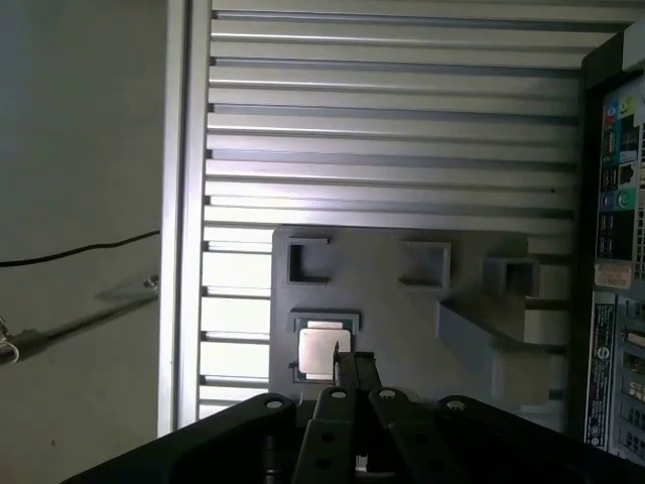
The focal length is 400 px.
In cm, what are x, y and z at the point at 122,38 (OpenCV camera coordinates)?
(-58.6, -60.7, 114.9)

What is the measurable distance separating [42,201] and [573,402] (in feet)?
4.475

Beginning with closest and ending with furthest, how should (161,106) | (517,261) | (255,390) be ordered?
(517,261) → (255,390) → (161,106)

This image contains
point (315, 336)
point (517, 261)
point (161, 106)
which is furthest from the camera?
point (161, 106)

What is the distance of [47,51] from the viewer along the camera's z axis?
45.48 inches

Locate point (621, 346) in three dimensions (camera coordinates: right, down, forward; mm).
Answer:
(239, 80, 316)

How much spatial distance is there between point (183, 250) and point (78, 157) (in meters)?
1.047

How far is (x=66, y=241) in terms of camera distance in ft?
3.852

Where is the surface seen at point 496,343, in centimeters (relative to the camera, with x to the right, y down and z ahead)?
(9.3, 5.2, 21.4)

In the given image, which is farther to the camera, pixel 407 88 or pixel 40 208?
pixel 40 208

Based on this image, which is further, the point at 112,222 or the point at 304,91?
the point at 112,222

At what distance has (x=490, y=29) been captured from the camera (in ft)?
1.101

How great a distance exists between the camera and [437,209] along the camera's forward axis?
34.3 centimetres

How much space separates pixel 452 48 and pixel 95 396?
52.64 inches

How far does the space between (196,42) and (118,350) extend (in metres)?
1.103

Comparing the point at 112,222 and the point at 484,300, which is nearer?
the point at 484,300

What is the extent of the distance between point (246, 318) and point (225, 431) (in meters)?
0.259

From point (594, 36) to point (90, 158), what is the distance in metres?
1.240

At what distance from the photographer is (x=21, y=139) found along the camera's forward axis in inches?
45.79

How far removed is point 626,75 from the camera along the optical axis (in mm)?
284

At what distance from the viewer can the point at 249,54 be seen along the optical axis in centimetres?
34.1

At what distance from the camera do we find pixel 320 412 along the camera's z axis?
0.338 ft

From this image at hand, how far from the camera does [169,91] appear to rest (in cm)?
34.2
